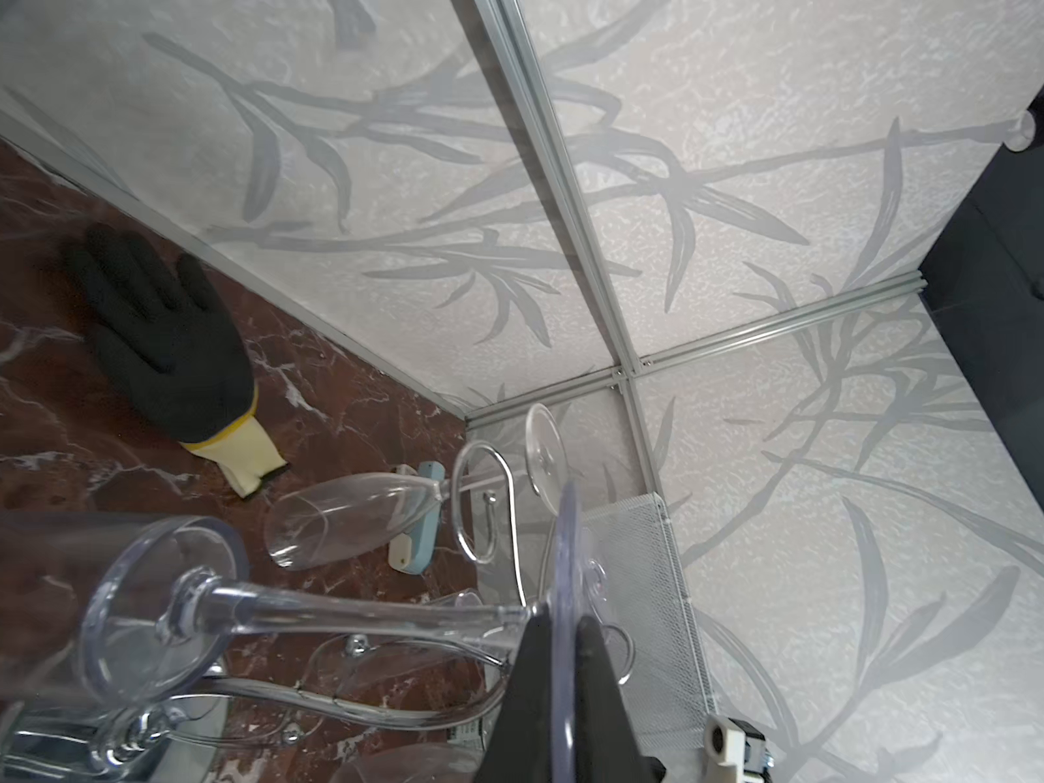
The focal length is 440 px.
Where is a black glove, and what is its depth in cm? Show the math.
Position in the image: (169, 346)
Endpoints: (119, 389), (233, 324)
Size in the image = sqrt((233 - 119)^2 + (389 - 324)^2) = 131 px
Actual size ≈ 11.2 cm
Distance from the camera = focal length * actual size / size in the image = 440 * 11.2 / 131 = 37.6 cm
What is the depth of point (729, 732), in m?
0.41
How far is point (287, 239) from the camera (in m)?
0.52
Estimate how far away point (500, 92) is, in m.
0.42
